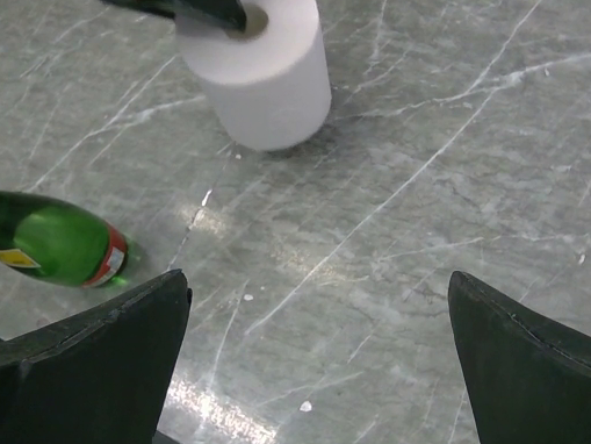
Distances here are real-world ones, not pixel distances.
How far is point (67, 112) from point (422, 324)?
1.450 ft

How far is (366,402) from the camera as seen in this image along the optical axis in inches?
14.49

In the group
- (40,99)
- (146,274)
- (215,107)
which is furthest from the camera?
(40,99)

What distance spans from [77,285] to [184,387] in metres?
0.129

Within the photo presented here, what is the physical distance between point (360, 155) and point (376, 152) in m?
0.016

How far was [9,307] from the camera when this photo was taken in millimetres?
466

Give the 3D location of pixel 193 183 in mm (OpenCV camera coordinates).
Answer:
(-101, -39, 466)

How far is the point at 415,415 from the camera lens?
357 mm

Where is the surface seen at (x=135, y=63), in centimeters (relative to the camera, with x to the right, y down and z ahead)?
(-18.0, -17.9, 53.0)

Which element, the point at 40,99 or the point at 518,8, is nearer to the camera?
the point at 518,8

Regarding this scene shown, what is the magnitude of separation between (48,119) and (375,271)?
0.402m

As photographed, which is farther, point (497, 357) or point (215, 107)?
point (215, 107)

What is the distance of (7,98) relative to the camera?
553 mm

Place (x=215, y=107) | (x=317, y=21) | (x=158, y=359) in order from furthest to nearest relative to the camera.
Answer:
(x=215, y=107) > (x=317, y=21) > (x=158, y=359)

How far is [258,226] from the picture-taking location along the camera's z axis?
437mm

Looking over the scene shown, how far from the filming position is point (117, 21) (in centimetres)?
55.6

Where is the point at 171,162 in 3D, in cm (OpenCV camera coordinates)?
(-12.6, -6.1, 47.9)

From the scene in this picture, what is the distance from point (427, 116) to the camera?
1.431ft

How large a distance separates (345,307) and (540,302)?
6.44 inches

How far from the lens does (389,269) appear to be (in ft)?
1.306

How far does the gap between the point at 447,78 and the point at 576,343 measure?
0.410 meters

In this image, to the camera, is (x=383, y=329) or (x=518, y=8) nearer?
(x=383, y=329)

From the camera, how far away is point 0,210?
0.333 meters
